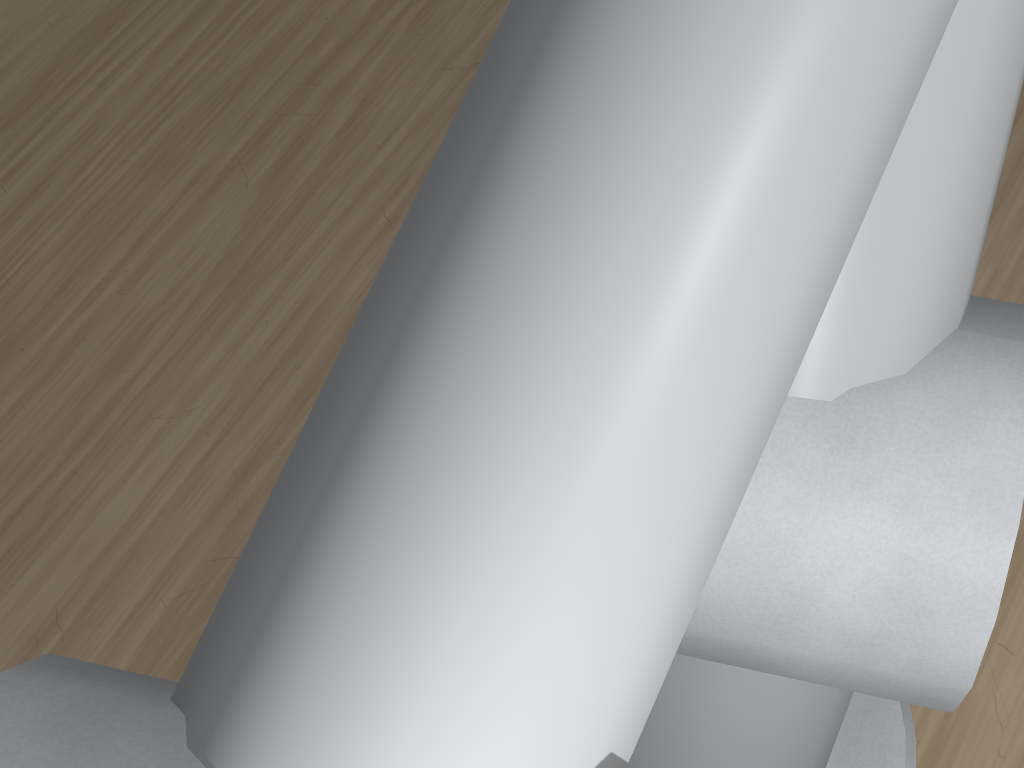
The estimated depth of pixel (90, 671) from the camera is 31 cm.
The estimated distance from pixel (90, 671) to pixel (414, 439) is 7 cm.
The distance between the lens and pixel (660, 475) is 29 cm.
